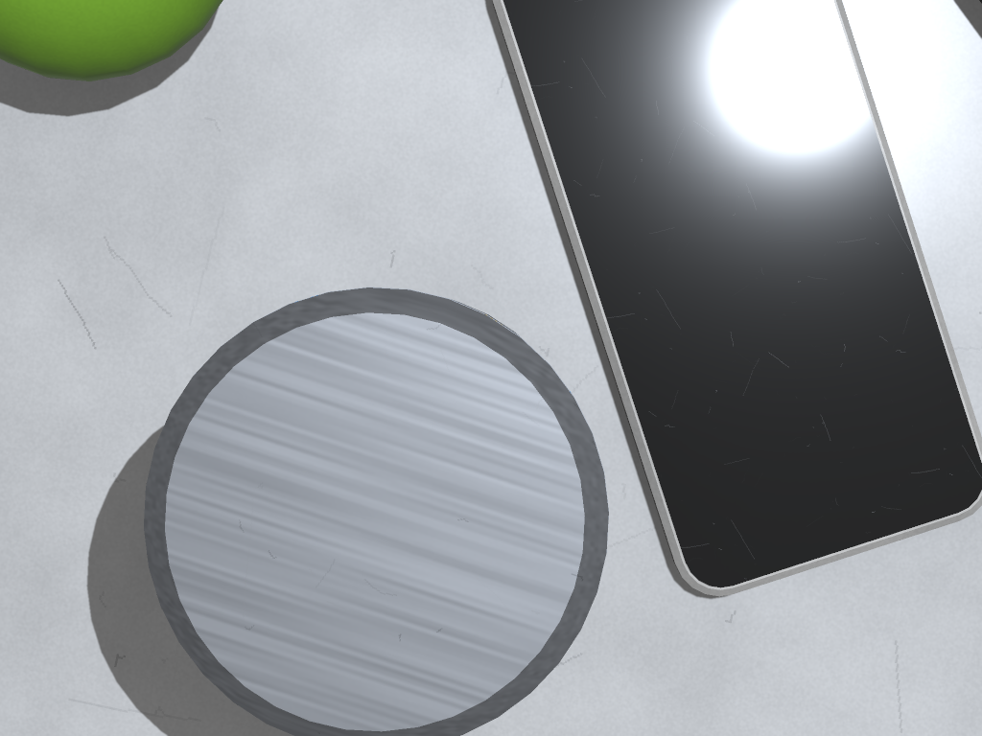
Looking through the camera, the spot at pixel <521, 652> is about 32 cm away.
From where the picture was taken, the can at pixel <376, 517> is about 32 cm away.
The camera sees the spot at pixel <658, 387> at a depth of 42 cm.
The photo places the spot at pixel <406, 192> at a depth of 43 cm.
Along the camera's viewing axis, the spot at pixel <626, 36> is 42 cm out.
Of the spot at pixel <488, 333> and the spot at pixel <705, 467>, the one nearer the lens is the spot at pixel <488, 333>.
The distance of the spot at pixel <176, 434> from the can at pixel <376, 517> is about 3 cm.
The spot at pixel <705, 467> and the spot at pixel <521, 652> are 11 cm apart.
